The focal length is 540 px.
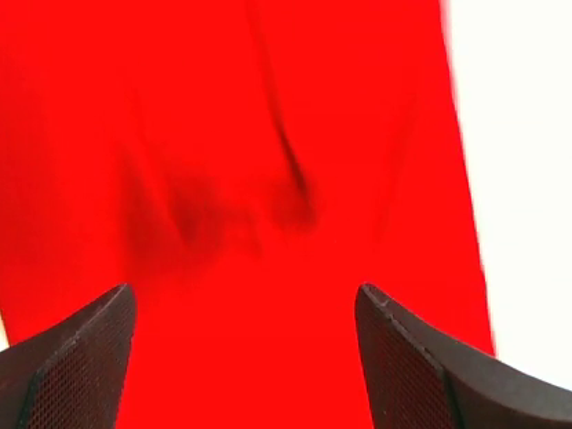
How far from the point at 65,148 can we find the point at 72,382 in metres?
0.167

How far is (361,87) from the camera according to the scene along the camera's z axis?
0.928 ft

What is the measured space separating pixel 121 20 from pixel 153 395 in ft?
0.582

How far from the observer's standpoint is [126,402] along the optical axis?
0.838 feet

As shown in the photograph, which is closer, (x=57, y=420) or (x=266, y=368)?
(x=57, y=420)

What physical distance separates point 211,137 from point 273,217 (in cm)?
5.0

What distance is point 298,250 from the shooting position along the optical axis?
275 mm

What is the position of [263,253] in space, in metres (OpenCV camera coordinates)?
(-0.011, 0.019, 0.270)

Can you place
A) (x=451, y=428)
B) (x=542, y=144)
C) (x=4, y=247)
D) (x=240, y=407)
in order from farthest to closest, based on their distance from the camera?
(x=542, y=144), (x=240, y=407), (x=4, y=247), (x=451, y=428)

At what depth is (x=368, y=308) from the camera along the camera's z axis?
0.139 meters

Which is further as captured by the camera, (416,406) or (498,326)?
(498,326)

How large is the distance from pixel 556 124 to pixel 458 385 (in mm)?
295

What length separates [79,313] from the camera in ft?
0.388

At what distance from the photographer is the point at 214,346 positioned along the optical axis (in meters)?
0.266

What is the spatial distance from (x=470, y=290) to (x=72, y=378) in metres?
0.261

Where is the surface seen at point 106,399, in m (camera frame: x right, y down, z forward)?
(-0.040, 0.041, 0.118)

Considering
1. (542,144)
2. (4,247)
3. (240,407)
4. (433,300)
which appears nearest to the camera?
(4,247)

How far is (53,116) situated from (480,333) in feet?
0.845

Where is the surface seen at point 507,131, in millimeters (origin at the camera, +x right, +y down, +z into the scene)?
(127, -48, 321)

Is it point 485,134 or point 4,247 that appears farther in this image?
point 485,134

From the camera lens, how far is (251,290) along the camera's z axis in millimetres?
269

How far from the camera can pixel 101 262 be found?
0.247 meters

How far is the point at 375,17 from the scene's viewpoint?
0.926ft
